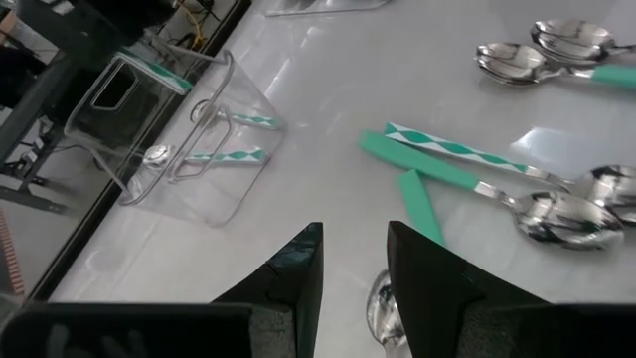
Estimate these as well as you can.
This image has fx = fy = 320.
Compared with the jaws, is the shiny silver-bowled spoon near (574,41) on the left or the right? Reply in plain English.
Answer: Right!
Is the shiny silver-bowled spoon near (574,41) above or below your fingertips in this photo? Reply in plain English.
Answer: The shiny silver-bowled spoon near (574,41) appears above the fingertips in the photo.
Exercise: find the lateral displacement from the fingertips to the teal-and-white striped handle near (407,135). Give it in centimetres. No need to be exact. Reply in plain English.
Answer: Looks like 7 centimetres right.
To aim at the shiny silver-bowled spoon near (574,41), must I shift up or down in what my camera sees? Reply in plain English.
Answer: Nudge it up.
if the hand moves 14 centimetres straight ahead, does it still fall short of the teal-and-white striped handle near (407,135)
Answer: Yes.
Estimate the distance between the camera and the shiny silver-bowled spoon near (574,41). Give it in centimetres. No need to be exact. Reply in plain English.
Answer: 24 centimetres from the camera.
